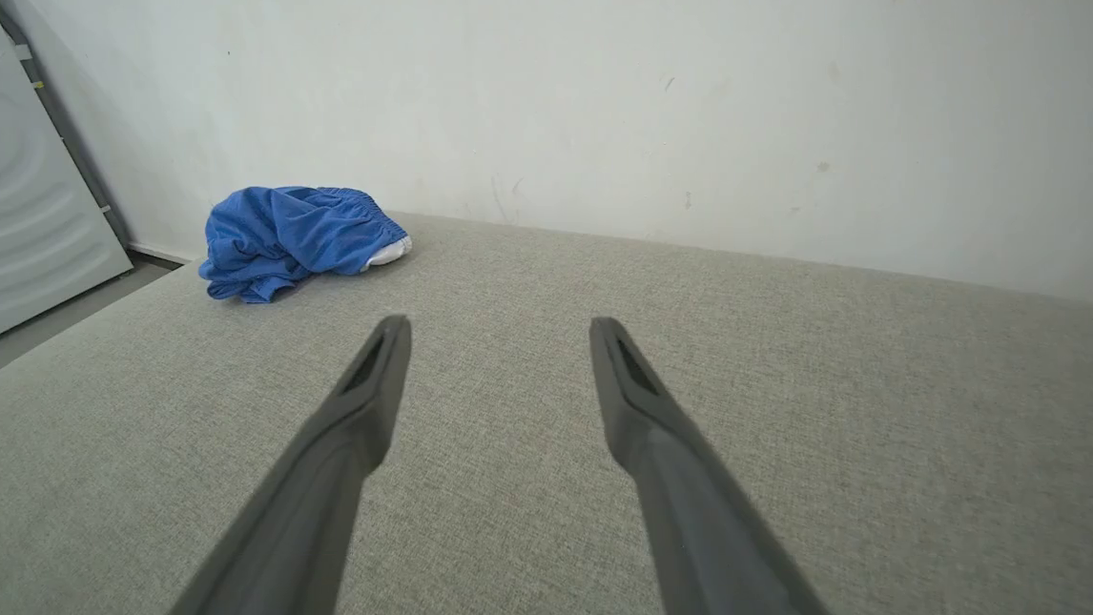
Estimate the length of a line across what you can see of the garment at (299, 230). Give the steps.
Real size ≈ 14.9 cm
Endpoints: (205, 261), (377, 206)
Apparent size = √((377 − 205)² + (261 − 206)²) = 181 px
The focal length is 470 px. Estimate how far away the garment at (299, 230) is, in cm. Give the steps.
Distance = focal length × real size ÷ apparent size = 470 × 14.9 ÷ 181 = 38.7 cm
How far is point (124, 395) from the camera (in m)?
0.330
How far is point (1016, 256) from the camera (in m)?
0.397
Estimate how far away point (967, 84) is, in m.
0.364
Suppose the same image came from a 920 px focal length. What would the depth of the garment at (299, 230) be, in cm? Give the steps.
Distance = focal length × real size ÷ apparent size = 920 × 14.9 ÷ 181 = 75.7 cm
